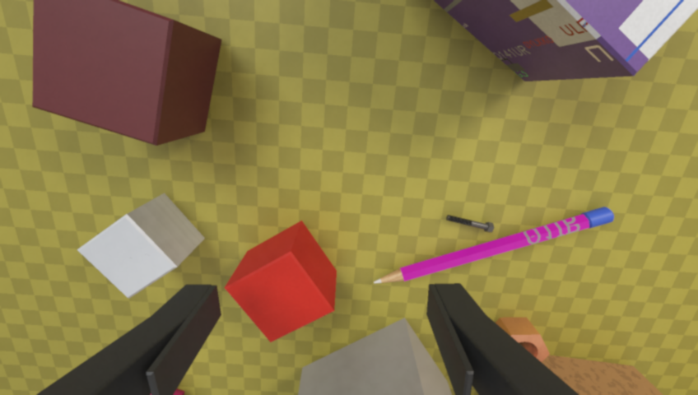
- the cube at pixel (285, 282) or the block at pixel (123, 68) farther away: The cube
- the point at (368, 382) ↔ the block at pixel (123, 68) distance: 6 inches
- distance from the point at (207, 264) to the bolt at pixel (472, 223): 5 inches
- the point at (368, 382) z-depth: 6 inches
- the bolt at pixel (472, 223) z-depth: 6 inches
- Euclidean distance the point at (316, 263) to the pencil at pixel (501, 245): 4 inches
